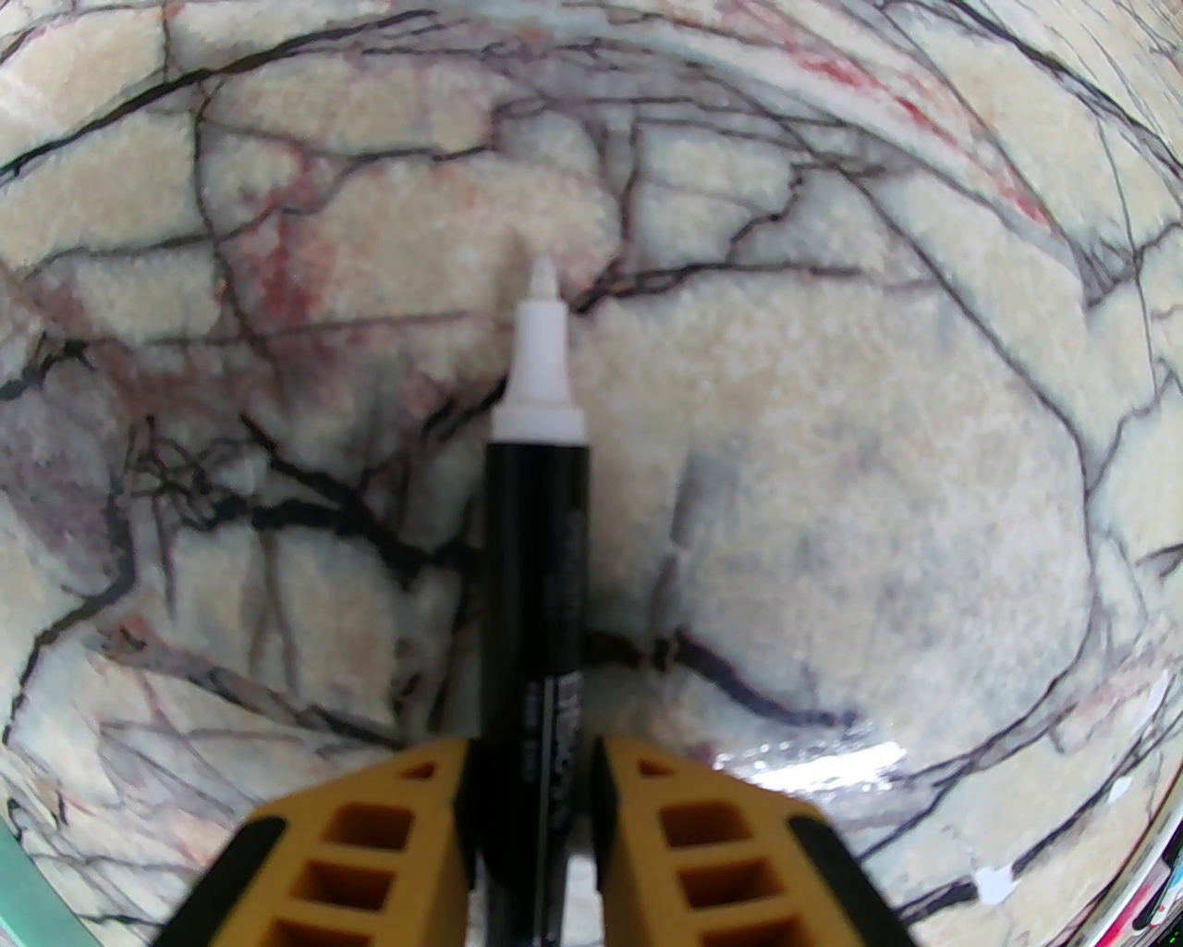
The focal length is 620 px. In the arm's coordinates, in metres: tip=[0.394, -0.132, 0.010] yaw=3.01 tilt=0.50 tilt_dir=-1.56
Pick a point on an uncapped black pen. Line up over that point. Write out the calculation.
Uncapped black pen: pixel (534, 592)
Going straight down, the gripper lands at: (506, 739)
Gap right in the picture ≈ 0.004 m
Gap up in the picture ≈ 0.028 m
Picture right, in the arm's axes = (cos(yaw), sin(yaw)) = (cos(3.01), sin(3.01)) = (-0.991, 0.131)
Picture up, in the arm's axes = (-sin(yaw), cos(yaw)) = (-0.131, -0.991)
Move = gap right × picture right + gap up × picture up = 0.004 × (-0.991, 0.131) + 0.028 × (-0.131, -0.991) = (-0.008, -0.027) m
Target = tip + move = (0.394, -0.132) + (-0.008, -0.027) = (0.386, -0.159) m
Length of the move = √((-0.008)² + (-0.027)²) = 0.028 m
Lined up before the move (within 0.02 m)? 0.028 ≥ 0.02, so no
